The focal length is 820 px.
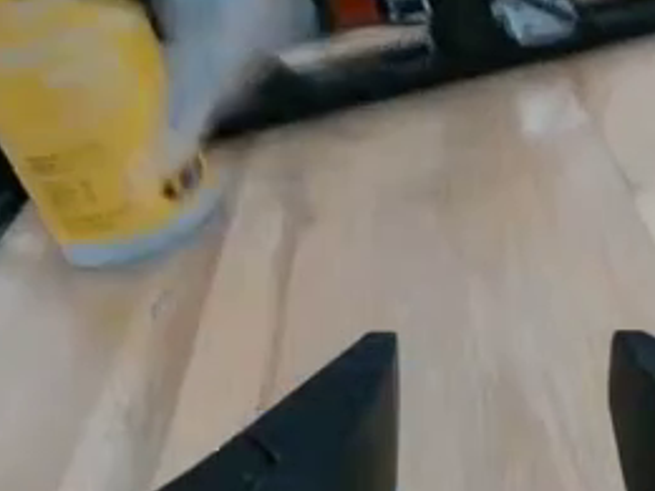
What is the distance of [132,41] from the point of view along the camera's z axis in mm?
473

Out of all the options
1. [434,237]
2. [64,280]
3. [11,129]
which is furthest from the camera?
[64,280]

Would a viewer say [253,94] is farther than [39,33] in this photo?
Yes

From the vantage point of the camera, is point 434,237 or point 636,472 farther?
point 434,237

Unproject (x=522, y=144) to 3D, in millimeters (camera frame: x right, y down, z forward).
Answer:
(123, -63, 498)

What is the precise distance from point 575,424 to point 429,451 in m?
0.057

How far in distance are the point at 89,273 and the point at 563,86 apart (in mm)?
337

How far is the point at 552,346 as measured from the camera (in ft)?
1.123

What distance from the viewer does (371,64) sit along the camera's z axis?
0.625 m

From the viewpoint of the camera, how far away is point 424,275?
414mm

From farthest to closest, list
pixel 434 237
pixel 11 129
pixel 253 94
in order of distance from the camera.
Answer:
pixel 253 94 > pixel 11 129 > pixel 434 237

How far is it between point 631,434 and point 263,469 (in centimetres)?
4.8

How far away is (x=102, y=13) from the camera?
457 mm

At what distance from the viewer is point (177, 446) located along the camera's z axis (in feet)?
1.199

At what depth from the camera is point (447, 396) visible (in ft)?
1.108

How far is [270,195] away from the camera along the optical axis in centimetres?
54.5

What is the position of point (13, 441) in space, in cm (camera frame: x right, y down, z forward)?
(-14.6, 9.2, 40.6)

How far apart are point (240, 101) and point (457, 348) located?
33.3 centimetres

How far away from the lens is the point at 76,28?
0.451 meters

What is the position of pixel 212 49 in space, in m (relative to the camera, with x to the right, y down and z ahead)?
(-0.023, -0.040, 0.170)

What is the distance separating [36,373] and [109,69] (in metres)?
0.169

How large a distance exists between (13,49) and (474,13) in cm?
31.7
